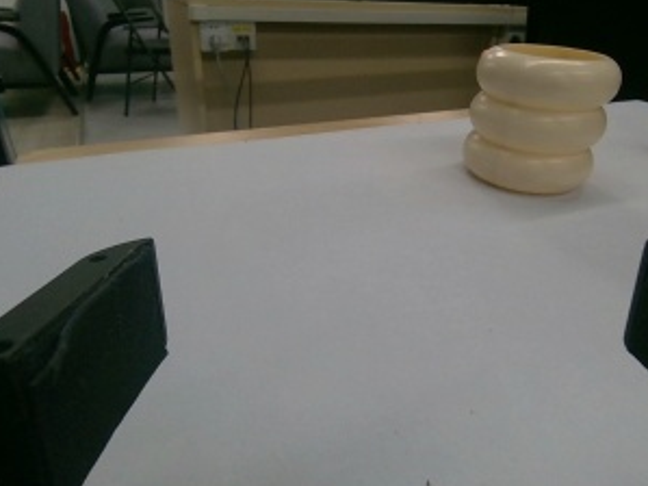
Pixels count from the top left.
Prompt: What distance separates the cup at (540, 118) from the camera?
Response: Approximately 33.1cm

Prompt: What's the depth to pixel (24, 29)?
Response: Approximately 279.9cm

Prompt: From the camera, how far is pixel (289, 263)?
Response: Approximately 27.1cm

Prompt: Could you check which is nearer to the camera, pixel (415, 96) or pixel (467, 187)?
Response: Pixel (467, 187)

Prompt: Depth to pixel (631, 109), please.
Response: Approximately 61.2cm

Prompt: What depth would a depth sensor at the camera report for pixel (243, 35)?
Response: Approximately 150.9cm

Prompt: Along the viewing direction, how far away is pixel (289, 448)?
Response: Approximately 16.5cm

